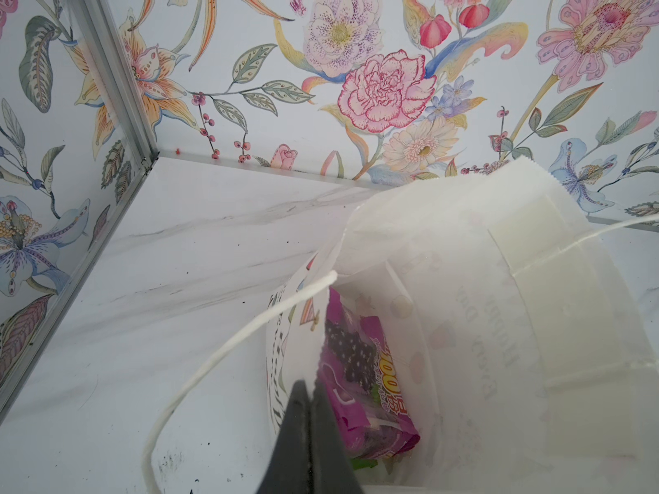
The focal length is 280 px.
From the camera, how far is the spot at pixel column 189, row 314? Give it in cm.
36.2
How much farther from the viewer is the spot at pixel column 368, row 149 than the spot at pixel column 635, row 450? Give it in cm.
37.9
Of the spot at pixel column 132, row 351 and the spot at pixel column 137, row 63, which sits deeper in the scene?
spot at pixel column 137, row 63
How much distance separates the camera from the spot at pixel column 299, row 410? Give it in cm.
7.9
the camera and the spot at pixel column 321, row 205 less than 40 centimeters apart?
No.
